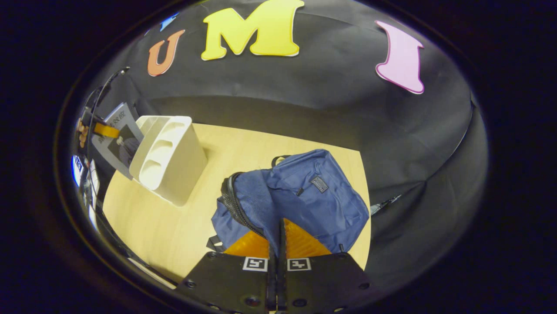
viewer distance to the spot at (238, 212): 13.0 cm.
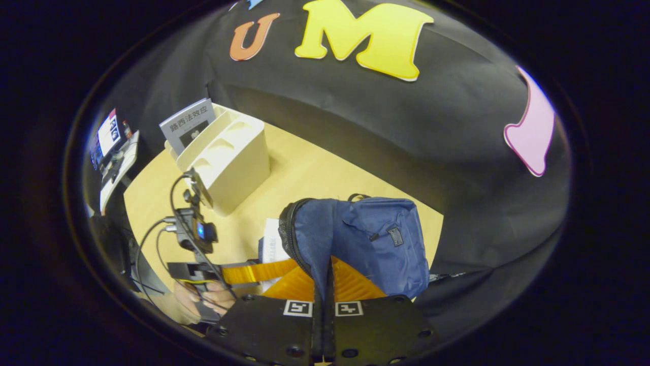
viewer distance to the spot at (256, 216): 44.3 cm.
